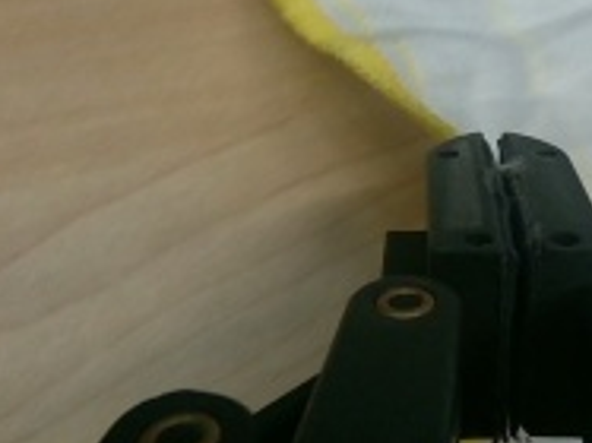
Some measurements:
1. Looking at this photo, what's the depth of point x=444, y=58? Measure in inches. Leave out the unit.
5.6
2. Say the depth of point x=280, y=314. Measure in inches. Leave out the unit.
4.8
3. How far is point x=280, y=314 away from point x=546, y=96? Measure in inches. Leave out the unit.
2.8
4. How far does point x=463, y=49 sit from point x=501, y=20? Measure in inches. Leave out the unit.
0.5
5. 7 inches: is point x=270, y=264 farther than that from the camera?
no
